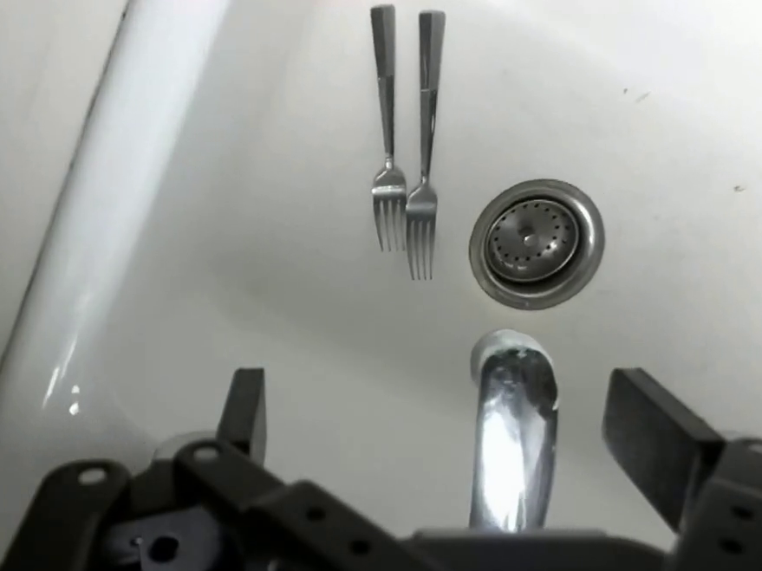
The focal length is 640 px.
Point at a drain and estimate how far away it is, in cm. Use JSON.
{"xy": [537, 241], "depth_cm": 54.7}
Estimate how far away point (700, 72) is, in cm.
49.5
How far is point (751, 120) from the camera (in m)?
0.505
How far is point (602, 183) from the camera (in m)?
0.526
